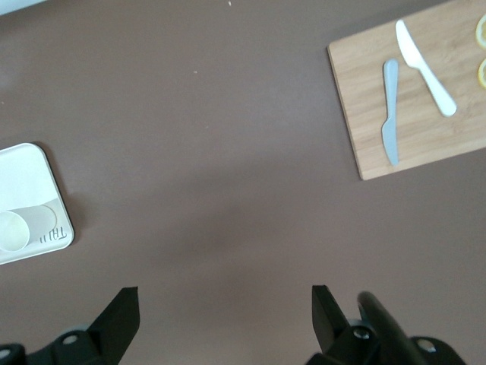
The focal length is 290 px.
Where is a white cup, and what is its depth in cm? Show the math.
Location: (24, 224)
Opposite edges: (23, 207), (30, 243)
Size in pixels = sqrt((30 - 23)^2 + (243 - 207)^2) = 37 px
Actual size ≈ 7.0 cm
Depth = focal length * actual size / size in pixels = 290 * 7.0 / 37 = 54.9 cm
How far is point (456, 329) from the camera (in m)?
0.559
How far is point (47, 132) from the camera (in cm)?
56.6
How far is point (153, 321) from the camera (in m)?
0.617
